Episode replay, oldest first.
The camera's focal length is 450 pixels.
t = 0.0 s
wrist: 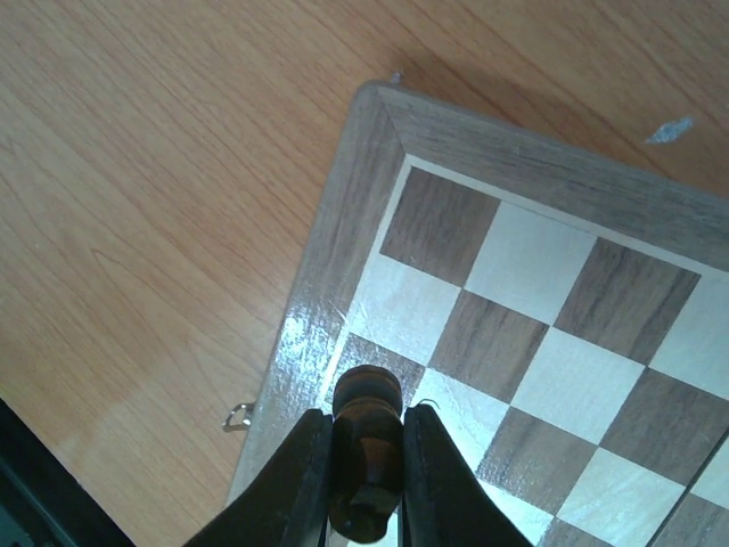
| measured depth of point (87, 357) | 23 centimeters |
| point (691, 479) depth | 14 centimeters |
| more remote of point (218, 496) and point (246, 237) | point (218, 496) |
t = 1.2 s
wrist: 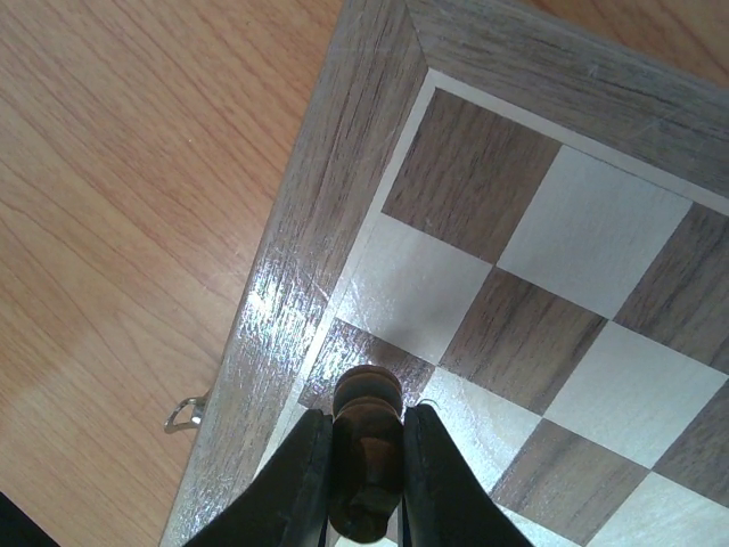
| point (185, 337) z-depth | 16 centimeters |
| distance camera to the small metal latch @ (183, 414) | 15 centimeters |
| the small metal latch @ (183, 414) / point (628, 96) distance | 16 centimeters |
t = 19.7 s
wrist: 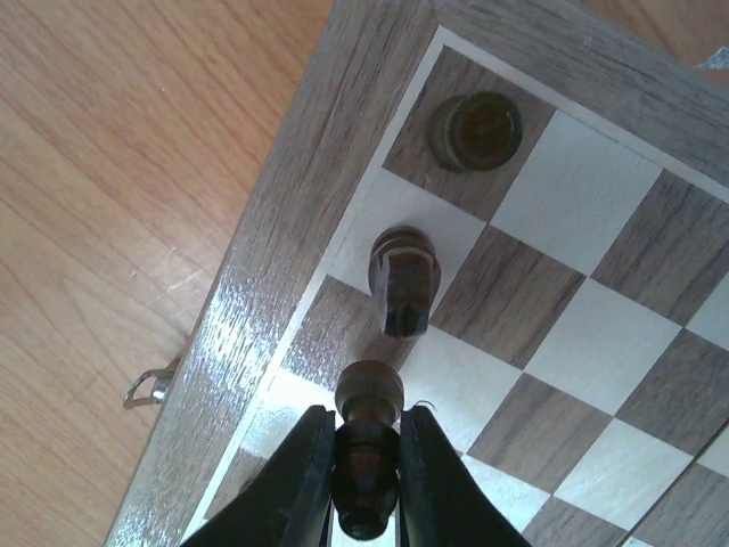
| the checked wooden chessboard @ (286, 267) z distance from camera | 12 centimeters |
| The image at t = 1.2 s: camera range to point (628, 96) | 9 centimeters |
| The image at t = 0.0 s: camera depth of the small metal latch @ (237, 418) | 19 centimeters |
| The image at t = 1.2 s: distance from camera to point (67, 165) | 15 centimeters |
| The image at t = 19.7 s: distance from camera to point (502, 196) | 11 centimeters |
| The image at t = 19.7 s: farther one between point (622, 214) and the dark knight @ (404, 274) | point (622, 214) |
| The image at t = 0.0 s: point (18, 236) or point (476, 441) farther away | point (18, 236) |
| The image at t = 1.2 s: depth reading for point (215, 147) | 14 centimeters |
